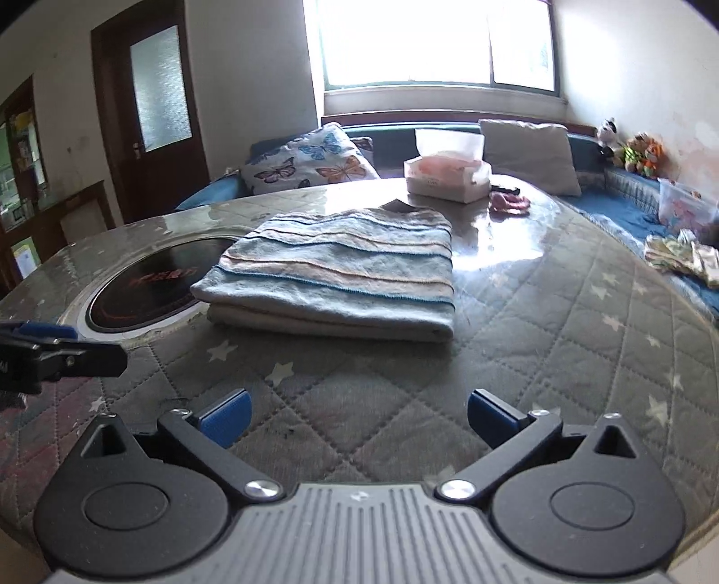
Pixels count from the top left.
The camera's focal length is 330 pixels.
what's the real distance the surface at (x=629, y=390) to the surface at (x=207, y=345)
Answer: It comes to 306 mm.
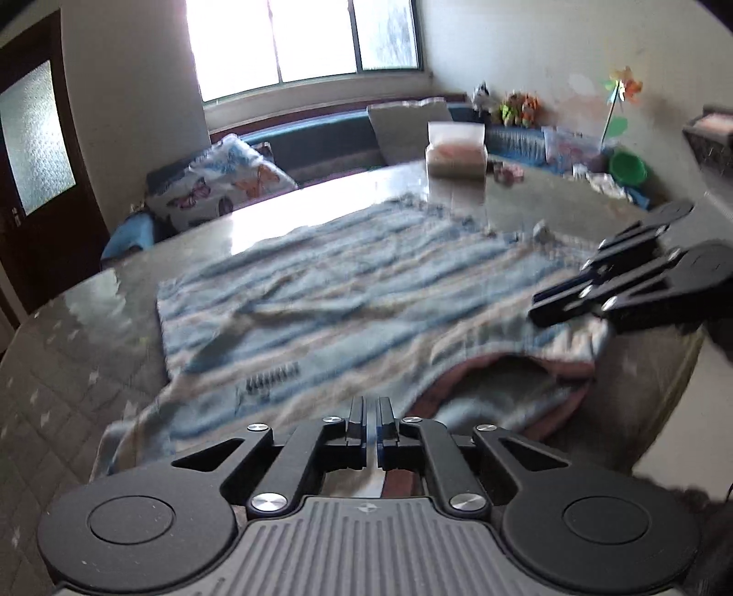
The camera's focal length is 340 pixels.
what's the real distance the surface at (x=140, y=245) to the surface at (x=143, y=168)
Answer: It comes to 830 mm.
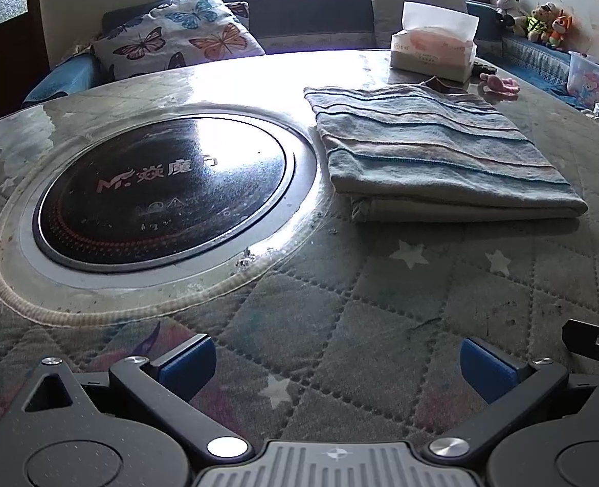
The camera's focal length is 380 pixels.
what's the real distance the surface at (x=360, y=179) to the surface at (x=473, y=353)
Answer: It comes to 135 mm.
